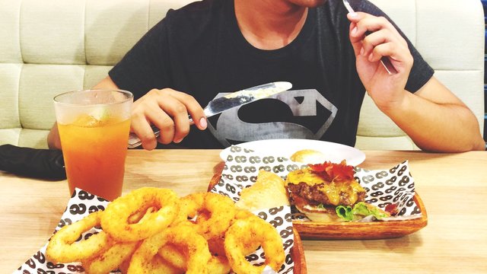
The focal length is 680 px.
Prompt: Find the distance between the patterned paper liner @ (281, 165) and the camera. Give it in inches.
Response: 35.4 in

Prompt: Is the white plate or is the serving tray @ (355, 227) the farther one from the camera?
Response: The white plate

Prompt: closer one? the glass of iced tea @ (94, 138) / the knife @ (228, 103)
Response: The glass of iced tea

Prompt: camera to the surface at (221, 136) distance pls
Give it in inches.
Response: 45.1 in

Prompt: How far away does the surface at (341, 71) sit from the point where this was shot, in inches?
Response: 45.3 in

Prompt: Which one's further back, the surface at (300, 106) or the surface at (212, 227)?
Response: The surface at (300, 106)

